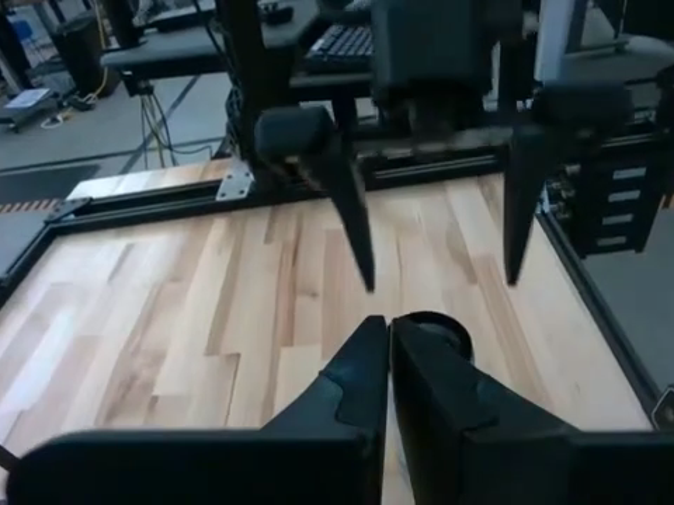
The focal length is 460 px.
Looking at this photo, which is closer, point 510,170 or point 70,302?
point 510,170

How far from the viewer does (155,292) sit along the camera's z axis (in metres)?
0.594

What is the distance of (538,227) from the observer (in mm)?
568

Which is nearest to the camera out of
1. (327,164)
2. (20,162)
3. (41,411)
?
(327,164)

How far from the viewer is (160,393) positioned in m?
0.469

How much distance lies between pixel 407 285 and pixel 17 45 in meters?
4.534

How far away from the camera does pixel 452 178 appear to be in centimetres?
68.2

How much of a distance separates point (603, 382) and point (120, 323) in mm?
529

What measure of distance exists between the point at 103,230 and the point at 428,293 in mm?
530

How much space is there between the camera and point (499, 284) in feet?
1.664

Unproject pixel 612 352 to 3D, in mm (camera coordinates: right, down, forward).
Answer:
(257, 94, 414)

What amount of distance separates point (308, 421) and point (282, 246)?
572 mm

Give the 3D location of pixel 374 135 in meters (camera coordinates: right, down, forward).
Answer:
(0.020, -0.063, 0.244)

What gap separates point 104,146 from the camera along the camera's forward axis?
307.3 centimetres

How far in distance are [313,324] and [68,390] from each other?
0.274 m

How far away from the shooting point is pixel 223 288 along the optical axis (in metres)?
0.580

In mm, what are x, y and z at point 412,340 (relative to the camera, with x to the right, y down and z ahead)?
(15, 17, 89)

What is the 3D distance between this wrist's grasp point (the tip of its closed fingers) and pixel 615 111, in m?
0.180

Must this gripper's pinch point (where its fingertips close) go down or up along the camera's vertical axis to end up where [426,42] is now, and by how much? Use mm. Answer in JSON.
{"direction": "up", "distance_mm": 106}

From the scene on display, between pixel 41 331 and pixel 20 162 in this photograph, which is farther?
pixel 20 162

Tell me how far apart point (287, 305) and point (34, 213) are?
2587 mm

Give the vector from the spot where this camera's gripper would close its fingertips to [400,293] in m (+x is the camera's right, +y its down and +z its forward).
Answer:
(0.061, 0.028, 0.412)

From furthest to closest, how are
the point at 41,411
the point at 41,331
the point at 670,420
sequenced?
the point at 41,331, the point at 41,411, the point at 670,420

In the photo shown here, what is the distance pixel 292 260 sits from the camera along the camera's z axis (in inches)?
23.56

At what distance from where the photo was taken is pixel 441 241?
57.7 cm

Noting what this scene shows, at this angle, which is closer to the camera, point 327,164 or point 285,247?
point 327,164

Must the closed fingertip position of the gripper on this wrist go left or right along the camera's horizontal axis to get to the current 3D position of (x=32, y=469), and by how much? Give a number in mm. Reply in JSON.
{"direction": "left", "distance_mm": 36}
